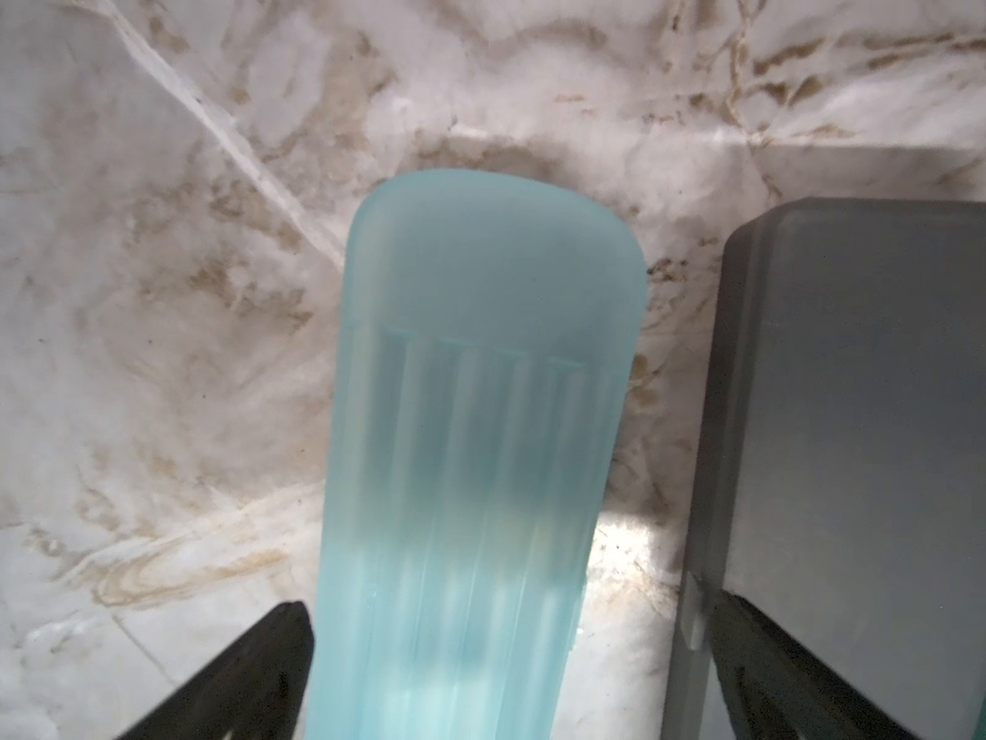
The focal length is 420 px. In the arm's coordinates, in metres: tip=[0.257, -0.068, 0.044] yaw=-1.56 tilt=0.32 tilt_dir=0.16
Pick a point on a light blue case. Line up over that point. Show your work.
Light blue case: at (482, 556)
Spot straight below the gripper: (515, 565)
Gap right in the picture: about -0.009 m
Gap up in the picture: about 0.002 m
Picture right, in the arm's axes = (cos(yaw), sin(yaw)) = (cos(-1.56), sin(-1.56)) = (0.011, -1.000)
Picture up, in the arm's axes = (-sin(yaw), cos(yaw)) = (1.000, 0.011)
Move = gap right * picture right + gap up * picture up = -0.009 * (0.011, -1.000) + 0.002 * (1.000, 0.011) = (0.002, 0.009) m
Target = tip + move = (0.257, -0.068) + (0.002, 0.009) = (0.259, -0.059) m
Length of the move = sqrt(0.002^2 + 0.009^2) = 0.009 m
Lined up before moving (within 0.02 m)? 0.009 < 0.02, so yes
